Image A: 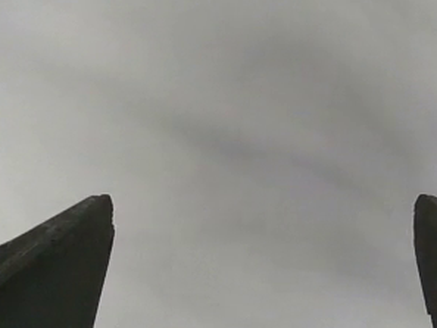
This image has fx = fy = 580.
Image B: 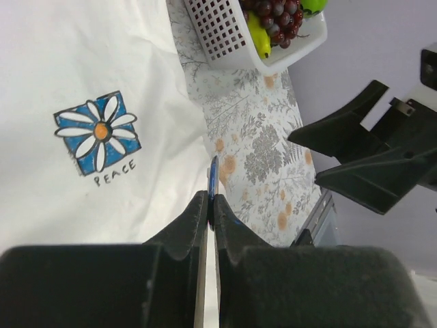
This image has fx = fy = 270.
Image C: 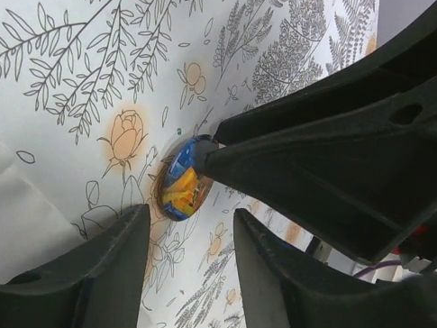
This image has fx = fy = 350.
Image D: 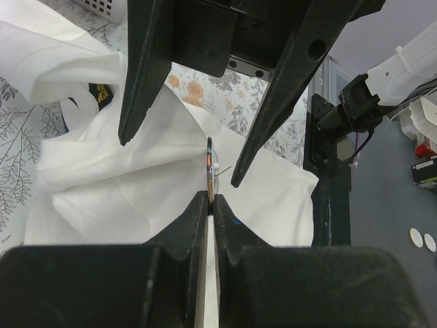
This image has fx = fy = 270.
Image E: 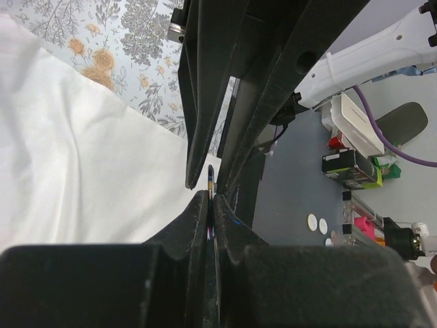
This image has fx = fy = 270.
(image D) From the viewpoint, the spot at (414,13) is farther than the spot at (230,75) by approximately 10.5cm.
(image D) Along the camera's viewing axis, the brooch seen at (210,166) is 14.5cm out.
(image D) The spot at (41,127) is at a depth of 30.8cm.
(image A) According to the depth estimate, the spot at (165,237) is 25.5cm from the camera.
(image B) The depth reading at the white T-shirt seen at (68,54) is 26.6cm.
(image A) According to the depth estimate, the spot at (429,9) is 21.4cm from the camera.
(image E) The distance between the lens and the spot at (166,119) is 44.9cm.
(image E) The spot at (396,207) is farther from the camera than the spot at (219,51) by 198.0cm.
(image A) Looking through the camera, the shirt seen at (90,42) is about 24.8cm away.
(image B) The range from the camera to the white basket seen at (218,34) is 37.5cm.
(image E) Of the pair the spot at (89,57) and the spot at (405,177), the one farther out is the spot at (405,177).
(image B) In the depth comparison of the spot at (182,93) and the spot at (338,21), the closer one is the spot at (182,93).
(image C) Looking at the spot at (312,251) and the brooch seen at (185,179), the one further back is the spot at (312,251).
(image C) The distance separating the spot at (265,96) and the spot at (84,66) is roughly 13.0cm.
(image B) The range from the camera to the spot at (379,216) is 73.4cm.
